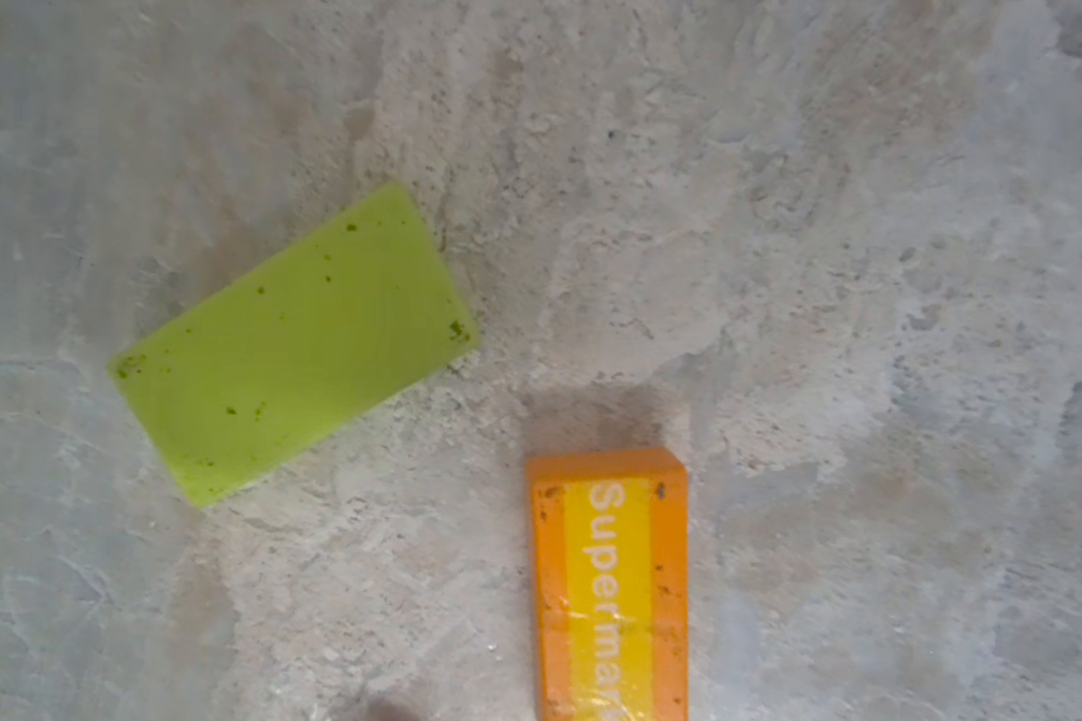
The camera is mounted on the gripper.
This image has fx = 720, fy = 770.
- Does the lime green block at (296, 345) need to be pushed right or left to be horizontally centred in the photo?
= right
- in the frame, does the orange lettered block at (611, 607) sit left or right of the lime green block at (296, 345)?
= right
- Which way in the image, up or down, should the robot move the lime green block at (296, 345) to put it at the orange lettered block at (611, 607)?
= down
